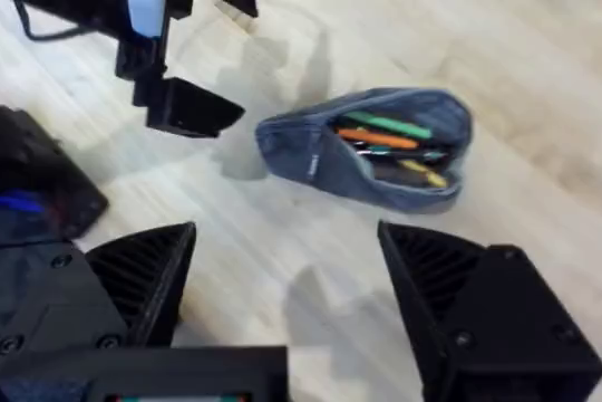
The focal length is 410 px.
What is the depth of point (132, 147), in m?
0.54
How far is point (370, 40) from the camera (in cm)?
50.9
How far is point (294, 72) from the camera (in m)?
0.52
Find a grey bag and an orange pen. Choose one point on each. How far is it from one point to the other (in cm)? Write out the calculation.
Grey bag: pixel (307, 154), depth ≈ 44.3 cm
Orange pen: pixel (359, 134), depth ≈ 43.9 cm
Offset in the image plane ≈ 6.0 cm
Depth offset = 44.3 - 43.9 = 0.4 cm
Total distance = sqrt(offset in the image plane^2 + depth offset^2) = sqrt(6.0^2 + 0.4^2) = 6.0 cm
